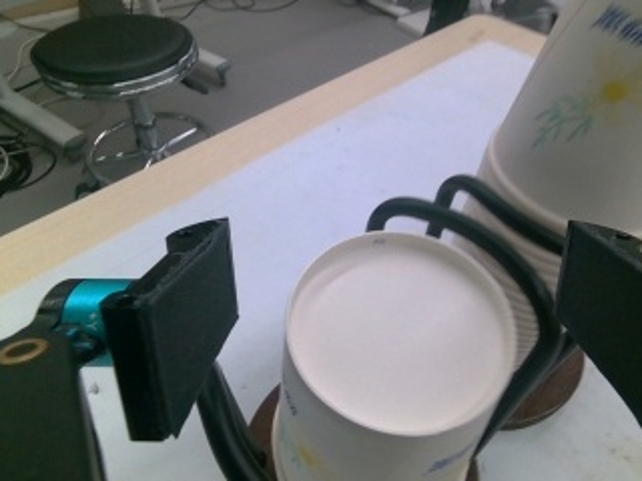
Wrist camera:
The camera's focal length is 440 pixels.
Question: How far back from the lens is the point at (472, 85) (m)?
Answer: around 0.43 meters

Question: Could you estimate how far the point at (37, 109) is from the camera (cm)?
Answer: around 141 centimeters

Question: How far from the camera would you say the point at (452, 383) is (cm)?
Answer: around 9 centimeters

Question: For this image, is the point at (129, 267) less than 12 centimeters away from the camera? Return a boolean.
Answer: false

